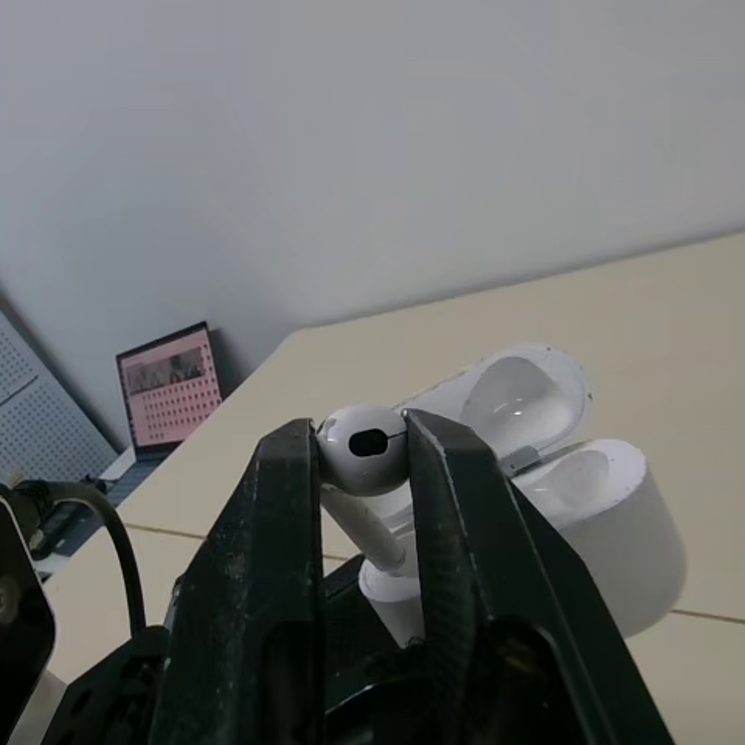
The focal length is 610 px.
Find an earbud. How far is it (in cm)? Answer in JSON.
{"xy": [363, 438], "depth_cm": 9.7}
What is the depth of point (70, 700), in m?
0.14
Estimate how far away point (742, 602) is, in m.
0.26
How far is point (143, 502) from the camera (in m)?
0.67
